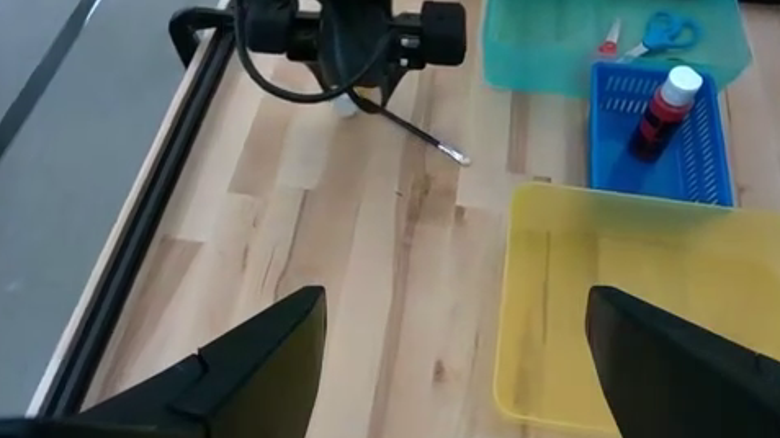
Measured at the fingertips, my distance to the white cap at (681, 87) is 41.0 cm.
